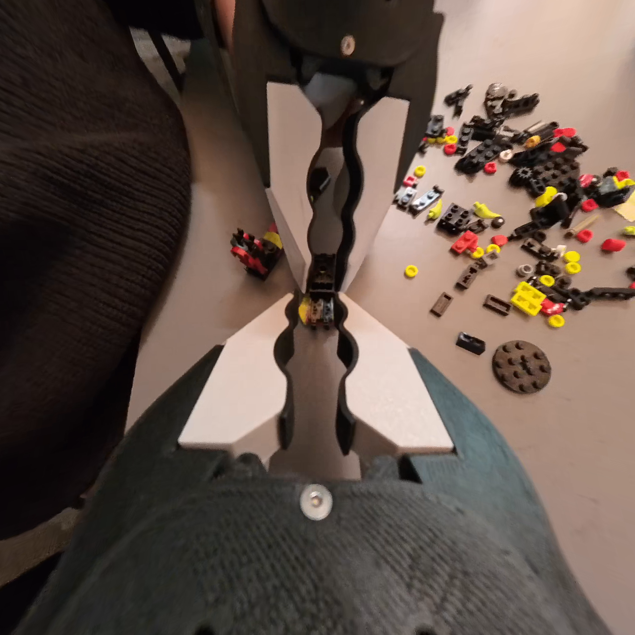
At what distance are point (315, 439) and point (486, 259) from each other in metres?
0.16

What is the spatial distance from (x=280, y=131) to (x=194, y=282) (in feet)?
0.39

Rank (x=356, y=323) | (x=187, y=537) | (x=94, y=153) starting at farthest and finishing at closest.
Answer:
(x=94, y=153), (x=356, y=323), (x=187, y=537)

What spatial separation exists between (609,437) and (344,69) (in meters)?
0.24

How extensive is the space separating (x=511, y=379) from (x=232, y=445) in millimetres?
169

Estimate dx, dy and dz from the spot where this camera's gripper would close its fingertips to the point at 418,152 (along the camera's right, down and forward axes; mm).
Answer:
(81, -117, 60)

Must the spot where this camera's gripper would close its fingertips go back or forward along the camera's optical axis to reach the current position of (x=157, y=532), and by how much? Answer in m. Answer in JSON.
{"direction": "back", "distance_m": 0.107}

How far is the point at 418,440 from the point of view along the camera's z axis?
0.212 ft

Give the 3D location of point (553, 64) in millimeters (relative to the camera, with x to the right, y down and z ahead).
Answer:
(201, -216, 228)

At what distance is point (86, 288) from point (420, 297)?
21.1 cm

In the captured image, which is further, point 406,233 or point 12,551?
point 12,551

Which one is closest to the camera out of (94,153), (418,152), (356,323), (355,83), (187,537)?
(187,537)

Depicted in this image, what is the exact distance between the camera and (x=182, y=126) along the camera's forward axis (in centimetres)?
22.2

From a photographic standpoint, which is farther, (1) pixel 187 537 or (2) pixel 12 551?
(2) pixel 12 551

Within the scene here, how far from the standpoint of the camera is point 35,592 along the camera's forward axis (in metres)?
0.22

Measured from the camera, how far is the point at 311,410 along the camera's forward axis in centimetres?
16.6

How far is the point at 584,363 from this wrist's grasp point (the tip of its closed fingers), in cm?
16.9

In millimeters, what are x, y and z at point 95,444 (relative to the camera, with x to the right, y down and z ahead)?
(-155, 88, 186)

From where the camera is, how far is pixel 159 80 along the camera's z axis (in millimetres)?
252

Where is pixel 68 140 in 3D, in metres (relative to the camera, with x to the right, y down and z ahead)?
(-0.142, -0.101, 0.153)

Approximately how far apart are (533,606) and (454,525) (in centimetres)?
1.2

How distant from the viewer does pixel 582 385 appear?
0.525 feet

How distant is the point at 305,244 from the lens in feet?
0.48

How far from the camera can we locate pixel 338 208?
18.1cm

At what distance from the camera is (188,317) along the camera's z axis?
0.616 feet

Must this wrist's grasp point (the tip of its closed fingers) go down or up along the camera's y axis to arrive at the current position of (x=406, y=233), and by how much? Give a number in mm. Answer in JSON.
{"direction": "up", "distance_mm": 47}

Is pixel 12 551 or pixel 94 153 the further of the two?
pixel 12 551
